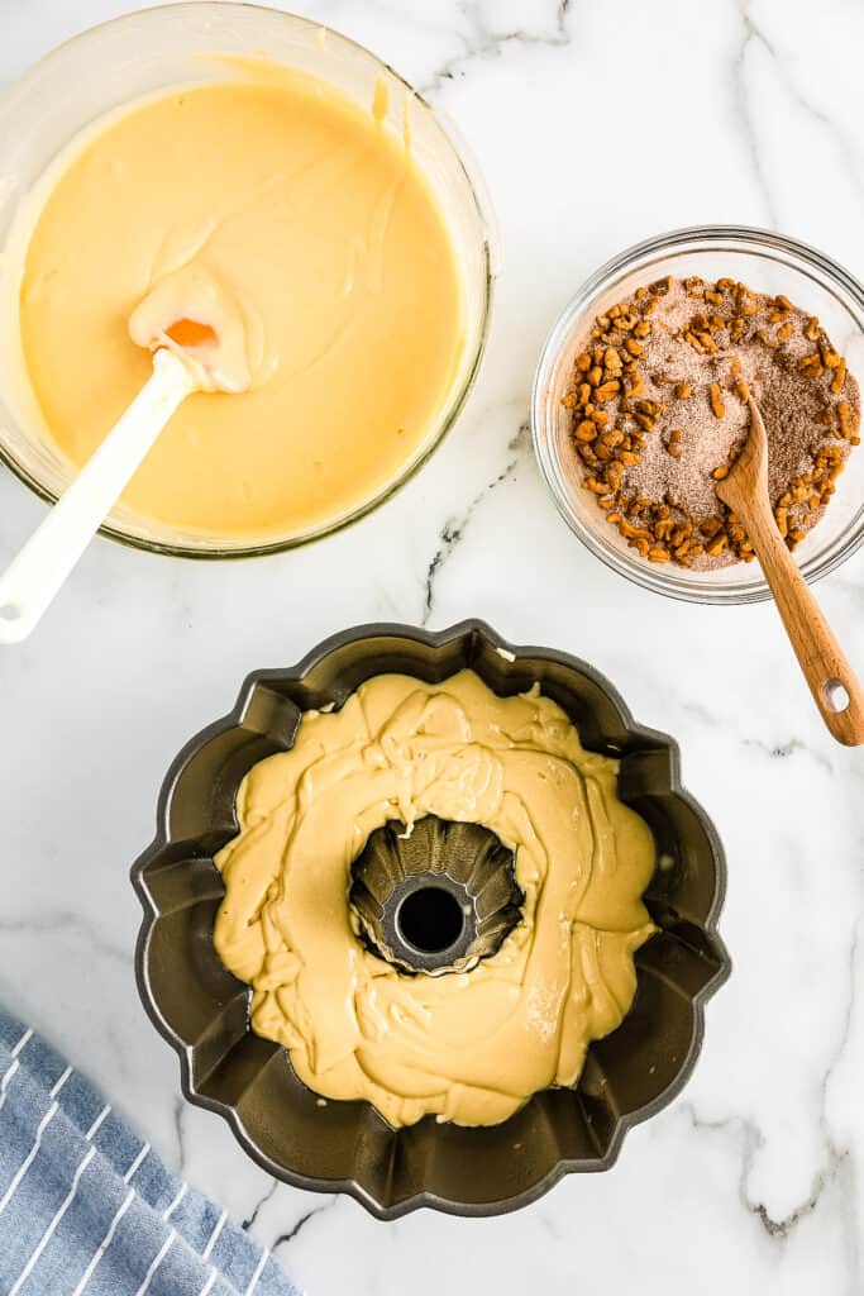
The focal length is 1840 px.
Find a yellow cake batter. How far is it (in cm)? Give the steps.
Location: (287, 281)
Edge pixels: (167, 95), (334, 519)
Apparent size = √((334 − 167)² + (519 − 95)²) = 456 px
Actual size ≈ 20.3 cm
Distance = focal length × actual size ÷ apparent size = 1840 × 20.3 ÷ 456 = 81.9 cm
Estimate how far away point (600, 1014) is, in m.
0.84
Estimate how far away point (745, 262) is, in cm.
88.5
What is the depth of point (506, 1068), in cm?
83.6
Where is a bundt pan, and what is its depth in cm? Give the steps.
Location: (356, 1124)
Edge pixels: (143, 859), (702, 1025)
Apparent size = √((702 − 143)² + (1025 − 859)²) = 583 px
Actual size ≈ 25.9 cm
Distance = focal length × actual size ÷ apparent size = 1840 × 25.9 ÷ 583 = 81.7 cm
